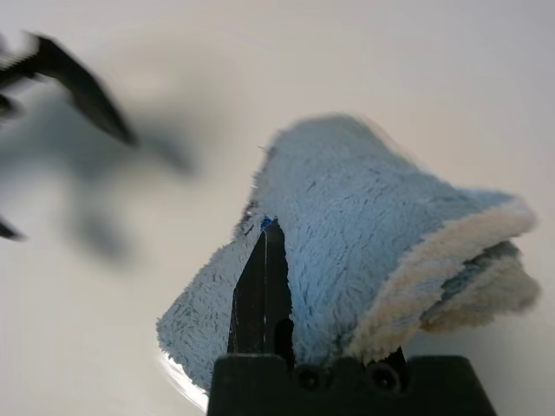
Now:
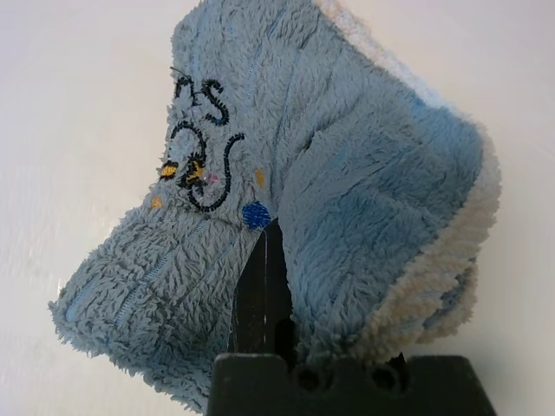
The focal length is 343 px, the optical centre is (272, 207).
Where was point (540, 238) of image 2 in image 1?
out of view
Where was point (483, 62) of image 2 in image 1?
out of view
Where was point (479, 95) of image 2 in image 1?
out of view
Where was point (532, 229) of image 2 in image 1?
out of view
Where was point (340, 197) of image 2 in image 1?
moved
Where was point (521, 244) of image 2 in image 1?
out of view
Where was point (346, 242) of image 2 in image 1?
moved
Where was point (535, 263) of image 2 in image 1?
out of view
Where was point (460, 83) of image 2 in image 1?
out of view
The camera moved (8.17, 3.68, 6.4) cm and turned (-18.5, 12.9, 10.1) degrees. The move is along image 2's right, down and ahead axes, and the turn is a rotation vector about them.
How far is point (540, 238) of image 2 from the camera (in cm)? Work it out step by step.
Same point in image 1: out of view, so can't triangulate
Depth by eye ~ 14.1 cm
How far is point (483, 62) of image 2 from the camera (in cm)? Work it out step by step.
Same point in image 1: out of view, so can't triangulate
Depth by eye ~ 15.0 cm
